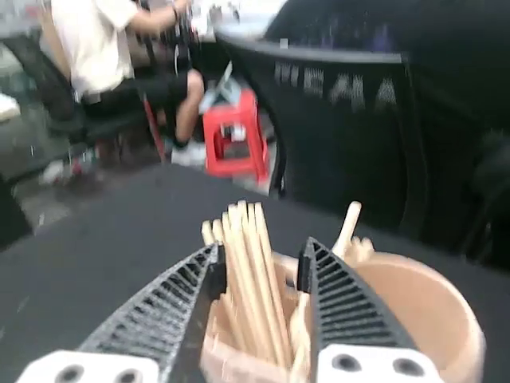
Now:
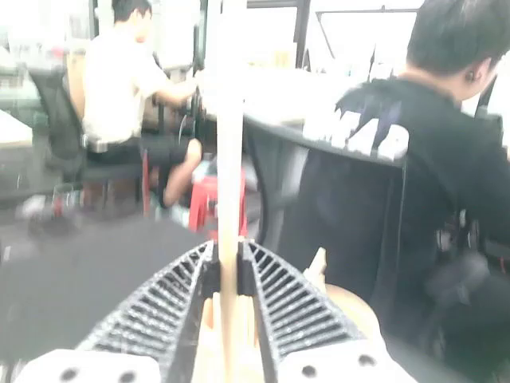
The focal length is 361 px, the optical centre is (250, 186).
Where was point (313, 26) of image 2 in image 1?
out of view
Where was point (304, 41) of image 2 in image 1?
out of view
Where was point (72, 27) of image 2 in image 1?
out of view
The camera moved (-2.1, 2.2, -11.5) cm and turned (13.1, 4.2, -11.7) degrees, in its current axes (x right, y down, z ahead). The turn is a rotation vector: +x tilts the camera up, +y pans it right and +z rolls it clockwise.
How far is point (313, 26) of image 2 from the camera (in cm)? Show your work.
In image 1: out of view, so can't triangulate
Estimated depth ≈ 233.1 cm
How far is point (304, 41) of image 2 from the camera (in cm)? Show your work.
In image 1: out of view, so can't triangulate
Estimated depth ≈ 249.8 cm
